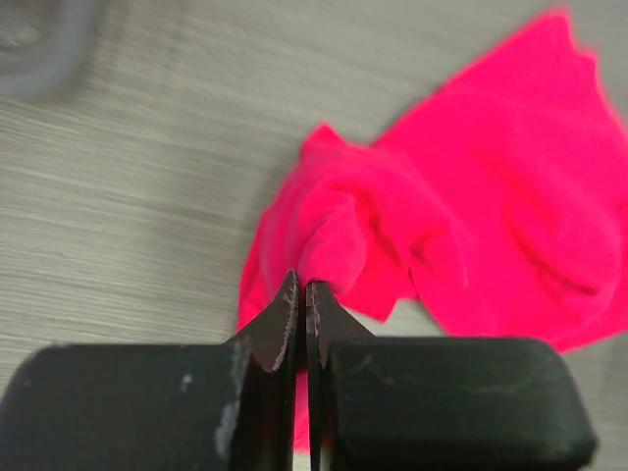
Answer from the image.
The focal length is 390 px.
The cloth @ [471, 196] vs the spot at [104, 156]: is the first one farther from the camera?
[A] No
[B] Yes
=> B
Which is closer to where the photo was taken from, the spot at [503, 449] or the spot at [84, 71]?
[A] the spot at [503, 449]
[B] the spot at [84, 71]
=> A
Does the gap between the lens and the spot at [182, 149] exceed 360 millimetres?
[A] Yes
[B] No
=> B
